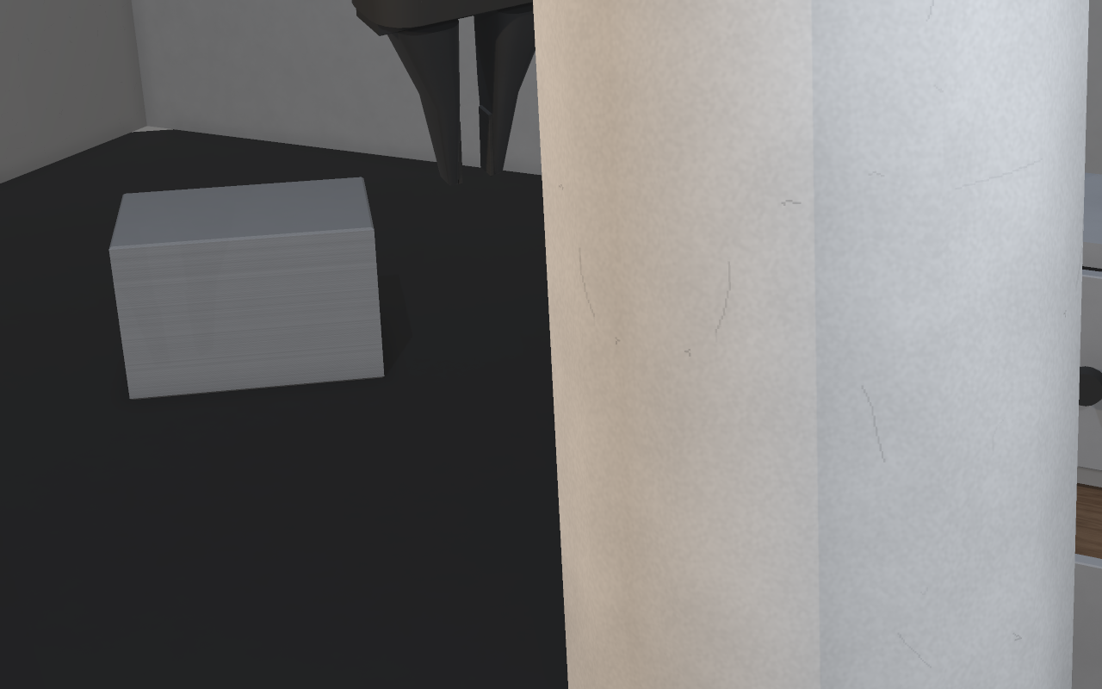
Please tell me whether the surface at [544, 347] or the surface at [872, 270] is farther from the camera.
the surface at [544, 347]
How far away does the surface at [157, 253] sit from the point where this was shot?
2.78 metres
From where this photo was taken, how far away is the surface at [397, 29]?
0.65 metres
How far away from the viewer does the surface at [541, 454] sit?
2.65 metres
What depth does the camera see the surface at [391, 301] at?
3.30 metres
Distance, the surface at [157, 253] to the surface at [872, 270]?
2.69 metres
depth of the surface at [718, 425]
0.20 metres
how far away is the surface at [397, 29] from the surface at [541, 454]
2.03 metres
